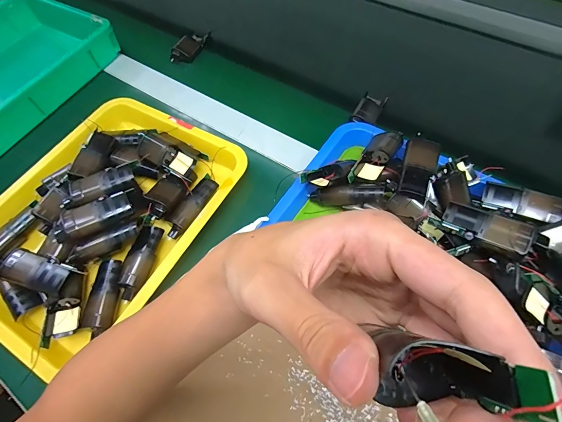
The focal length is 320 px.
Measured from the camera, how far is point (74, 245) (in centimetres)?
38.5

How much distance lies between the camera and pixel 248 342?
1.137 feet

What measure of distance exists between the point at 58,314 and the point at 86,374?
157 millimetres

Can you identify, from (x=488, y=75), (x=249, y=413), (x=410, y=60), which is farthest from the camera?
(x=410, y=60)

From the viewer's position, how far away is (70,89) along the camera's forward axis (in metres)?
0.549

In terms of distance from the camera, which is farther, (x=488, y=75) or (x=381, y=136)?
(x=488, y=75)

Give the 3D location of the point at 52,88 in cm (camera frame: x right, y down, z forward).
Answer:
(-36.7, -19.7, 51.9)

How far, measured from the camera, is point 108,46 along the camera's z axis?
0.570 metres

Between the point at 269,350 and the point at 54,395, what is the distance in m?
0.186

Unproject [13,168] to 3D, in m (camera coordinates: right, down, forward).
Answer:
(-0.436, -0.069, 0.528)

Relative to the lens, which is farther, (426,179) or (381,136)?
(381,136)

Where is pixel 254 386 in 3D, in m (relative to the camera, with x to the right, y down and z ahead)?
(-0.027, 0.178, 0.327)

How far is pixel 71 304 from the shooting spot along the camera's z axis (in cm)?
36.5

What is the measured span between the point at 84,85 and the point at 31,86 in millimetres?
91

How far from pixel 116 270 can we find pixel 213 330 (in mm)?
223

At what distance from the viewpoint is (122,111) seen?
514mm

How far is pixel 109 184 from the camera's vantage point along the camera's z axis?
40.7 cm

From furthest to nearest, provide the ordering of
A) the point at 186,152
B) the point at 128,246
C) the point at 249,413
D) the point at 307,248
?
1. the point at 186,152
2. the point at 128,246
3. the point at 249,413
4. the point at 307,248

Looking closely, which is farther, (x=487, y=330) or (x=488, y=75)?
(x=488, y=75)

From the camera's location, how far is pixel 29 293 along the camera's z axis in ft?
1.210

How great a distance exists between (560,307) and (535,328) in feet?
0.102

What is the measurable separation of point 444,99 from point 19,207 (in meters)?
1.095

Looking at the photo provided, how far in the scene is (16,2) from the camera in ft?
1.977
